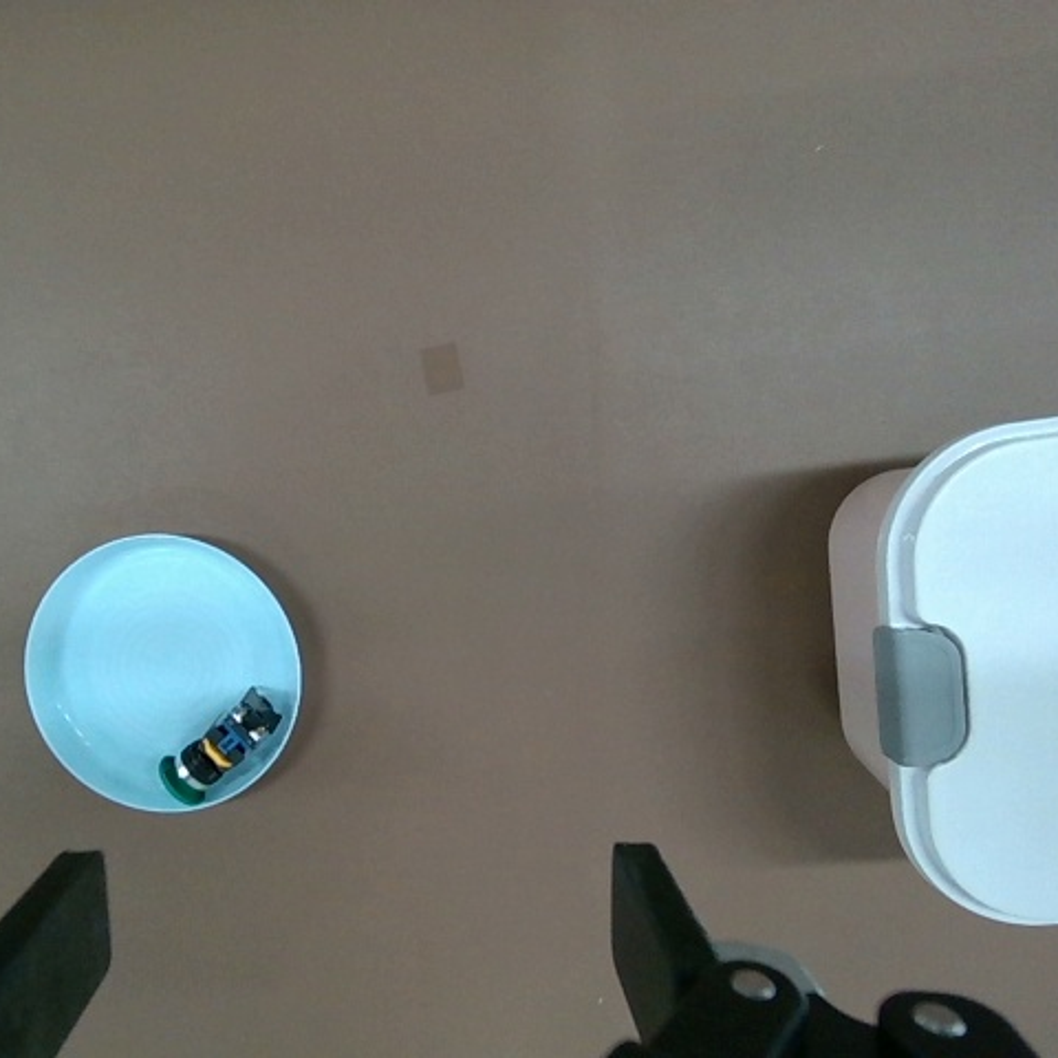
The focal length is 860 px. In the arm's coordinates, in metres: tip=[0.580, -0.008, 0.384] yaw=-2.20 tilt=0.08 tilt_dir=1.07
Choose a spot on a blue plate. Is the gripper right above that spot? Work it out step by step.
Blue plate: pixel (155, 629)
Where the gripper would land: (450, 574)
Offset right in the image ≈ -0.197 m
Offset up in the image ≈ -0.035 m
Image right, in the arm's axes = (cos(yaw), sin(yaw)) = (cos(-2.20), sin(-2.20)) = (-0.589, -0.808)
Image up, in the arm's axes = (-sin(yaw), cos(yaw)) = (0.808, -0.589)
Move = offset right · image right + offset up · image up = -0.197 · (-0.589, -0.808) + (-0.035) · (0.808, -0.589) = (0.088, 0.180) m
Goal = tip + move = (0.580, -0.008) + (0.088, 0.180) = (0.668, 0.172) m
Distance to move = √(0.088² + 0.180²) = 0.200 m
Lined up (within 0.02 m)? 0.200 ≥ 0.02, so no
